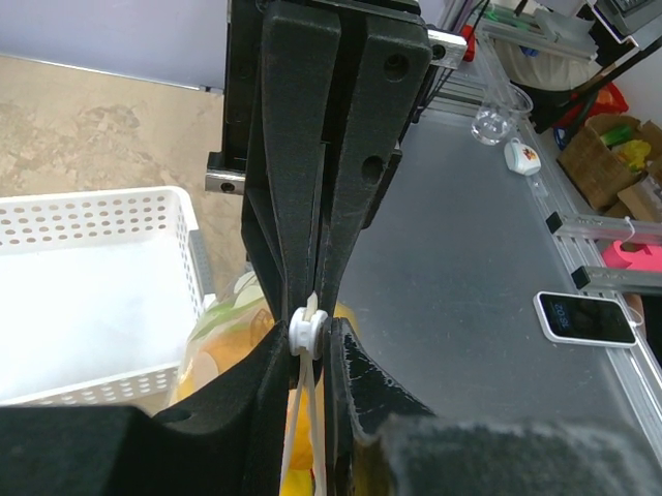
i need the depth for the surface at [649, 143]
243.8 cm

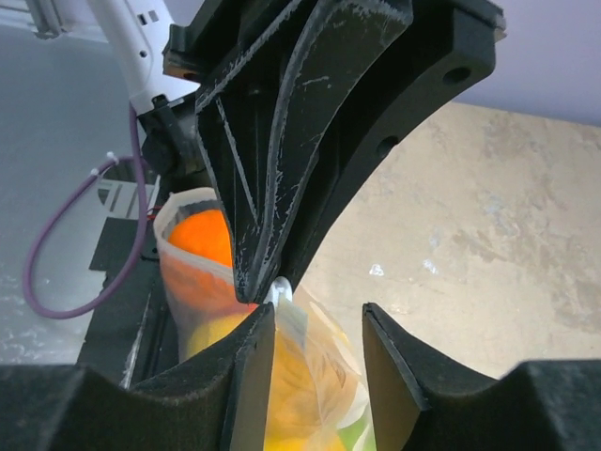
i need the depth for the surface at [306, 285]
45.9 cm

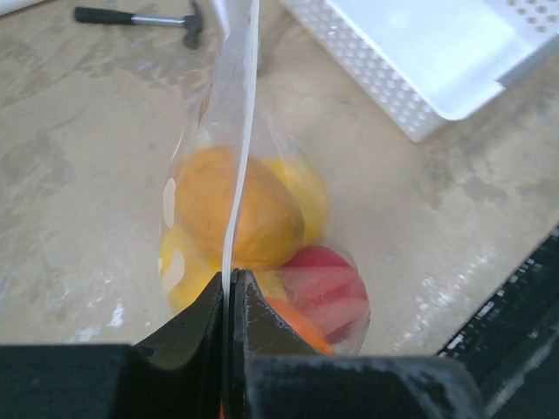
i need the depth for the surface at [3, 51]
45.3 cm

